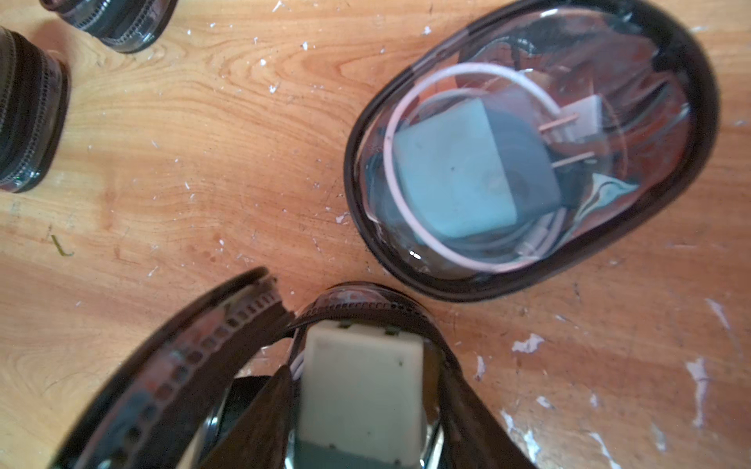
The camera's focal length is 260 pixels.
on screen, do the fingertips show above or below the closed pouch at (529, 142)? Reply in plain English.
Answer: In the photo, the fingertips are below the closed pouch at (529, 142).
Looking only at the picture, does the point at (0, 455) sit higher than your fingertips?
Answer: No.
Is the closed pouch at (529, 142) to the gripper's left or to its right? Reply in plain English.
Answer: Going by the photo, right.
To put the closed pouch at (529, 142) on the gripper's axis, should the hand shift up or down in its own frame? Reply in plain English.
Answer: You'd move up.
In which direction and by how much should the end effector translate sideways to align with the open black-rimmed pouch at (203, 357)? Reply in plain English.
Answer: Something like 39mm to the left.
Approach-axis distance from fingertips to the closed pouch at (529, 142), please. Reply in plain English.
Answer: 20mm from the fingertips.
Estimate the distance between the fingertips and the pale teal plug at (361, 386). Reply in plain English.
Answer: That's about 16mm.
